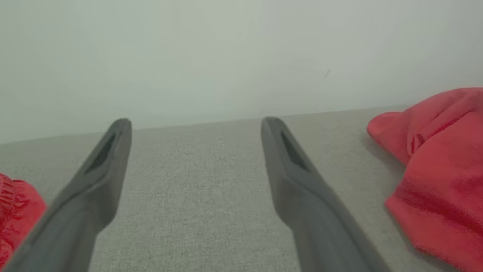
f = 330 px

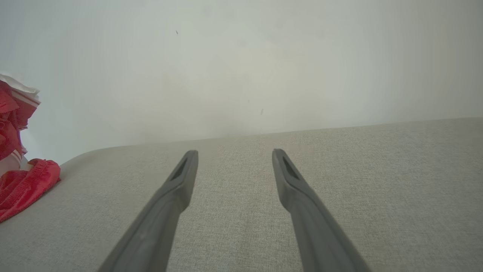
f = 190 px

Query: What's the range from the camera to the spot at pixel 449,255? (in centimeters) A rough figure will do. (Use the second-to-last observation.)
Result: Approximately 25 cm
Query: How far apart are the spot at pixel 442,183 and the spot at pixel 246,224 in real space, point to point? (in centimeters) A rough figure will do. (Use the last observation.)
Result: Approximately 22 cm
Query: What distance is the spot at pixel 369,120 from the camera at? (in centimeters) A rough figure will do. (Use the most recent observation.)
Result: Approximately 47 cm
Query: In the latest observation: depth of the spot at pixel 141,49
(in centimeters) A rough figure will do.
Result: Approximately 52 cm
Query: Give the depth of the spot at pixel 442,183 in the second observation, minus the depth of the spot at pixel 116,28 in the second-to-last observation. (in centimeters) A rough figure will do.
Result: -30 cm
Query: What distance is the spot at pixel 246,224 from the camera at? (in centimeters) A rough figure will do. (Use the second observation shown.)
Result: Approximately 20 cm
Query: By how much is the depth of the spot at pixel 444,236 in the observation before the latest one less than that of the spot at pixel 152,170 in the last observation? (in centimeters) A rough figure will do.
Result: 8 cm
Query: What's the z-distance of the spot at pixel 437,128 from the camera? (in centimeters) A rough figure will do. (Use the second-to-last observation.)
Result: Approximately 32 cm
